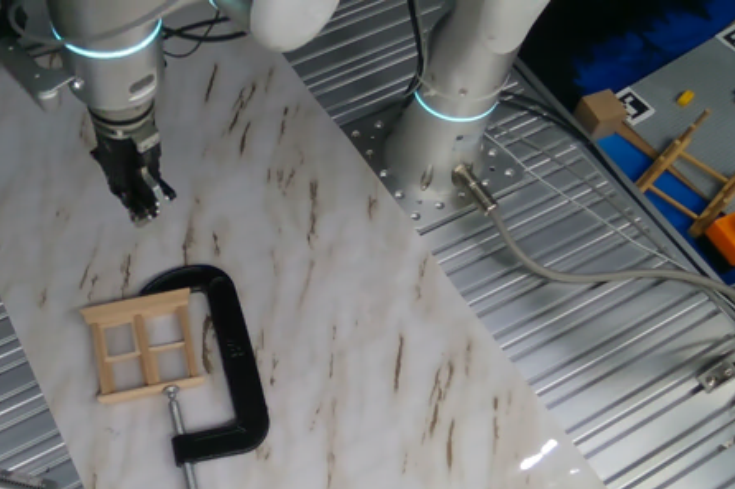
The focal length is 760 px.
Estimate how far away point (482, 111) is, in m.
1.067
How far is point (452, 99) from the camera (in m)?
1.043
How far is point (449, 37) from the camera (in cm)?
97.7
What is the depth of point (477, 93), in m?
1.028
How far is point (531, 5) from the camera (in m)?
0.905
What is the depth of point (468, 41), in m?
0.957
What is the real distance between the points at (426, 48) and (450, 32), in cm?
6.6
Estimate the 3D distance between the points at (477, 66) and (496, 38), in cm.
5.3
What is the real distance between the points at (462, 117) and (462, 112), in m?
0.011
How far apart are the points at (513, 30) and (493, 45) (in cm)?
2.8
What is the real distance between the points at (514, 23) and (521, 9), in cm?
2.4
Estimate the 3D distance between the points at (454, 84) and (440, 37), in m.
0.066
